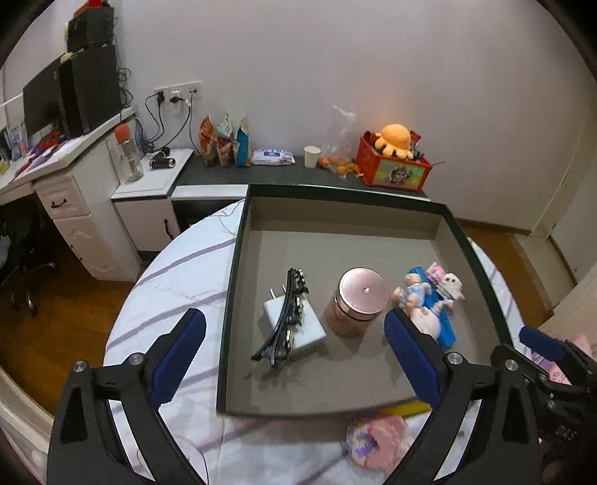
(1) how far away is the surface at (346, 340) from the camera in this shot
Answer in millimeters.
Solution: About 203 mm
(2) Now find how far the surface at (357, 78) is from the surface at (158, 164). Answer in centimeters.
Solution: About 97.7 cm
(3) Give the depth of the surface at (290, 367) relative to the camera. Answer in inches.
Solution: About 7.1 in
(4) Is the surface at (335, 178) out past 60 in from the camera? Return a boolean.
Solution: False
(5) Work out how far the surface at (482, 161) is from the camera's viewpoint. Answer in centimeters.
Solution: About 110.1 cm
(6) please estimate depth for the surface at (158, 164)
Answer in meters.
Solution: About 0.857 m
